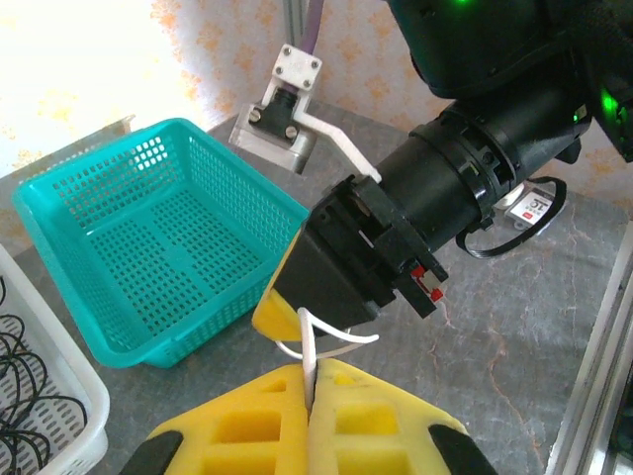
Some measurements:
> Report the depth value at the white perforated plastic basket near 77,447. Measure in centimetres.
~29.6 cm.
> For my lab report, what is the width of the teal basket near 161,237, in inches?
~10.3 in.
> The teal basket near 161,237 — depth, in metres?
~0.581 m.
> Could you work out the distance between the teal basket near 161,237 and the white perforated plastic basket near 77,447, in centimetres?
~33.2 cm.
